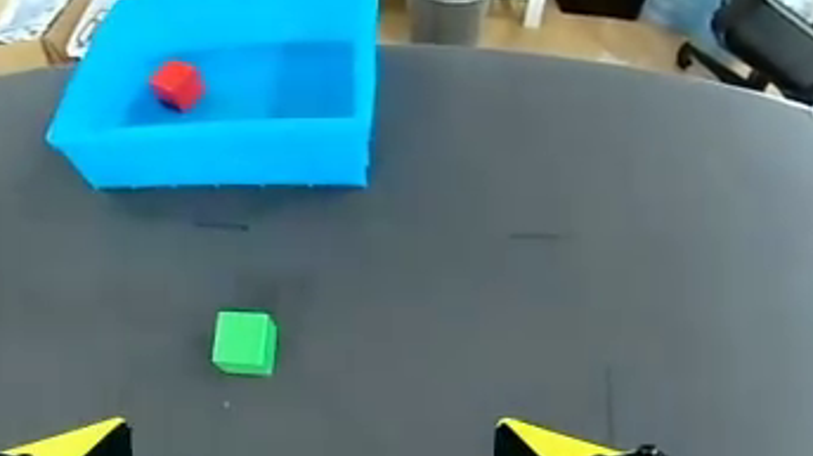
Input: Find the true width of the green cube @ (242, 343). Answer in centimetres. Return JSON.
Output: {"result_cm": 3.7}
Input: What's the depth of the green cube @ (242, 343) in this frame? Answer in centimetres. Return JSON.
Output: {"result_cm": 26.9}
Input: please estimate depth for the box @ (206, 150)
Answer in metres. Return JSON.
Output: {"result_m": 0.309}
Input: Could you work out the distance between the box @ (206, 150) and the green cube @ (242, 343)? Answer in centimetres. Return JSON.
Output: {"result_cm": 12.6}
